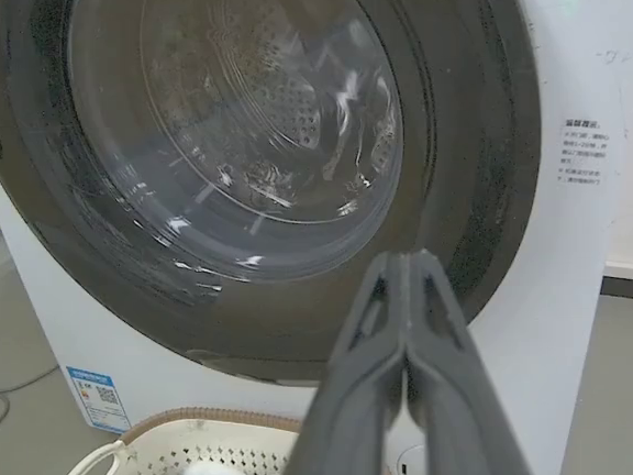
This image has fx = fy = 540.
From the viewpoint of this photo, point x=243, y=17 is 451 millimetres away.
From the lens, point x=17, y=188 is about 555 millimetres away.
Point x=218, y=202 is at a depth of 567 millimetres.
The distance from the camera to point x=628, y=6 is 306 millimetres.
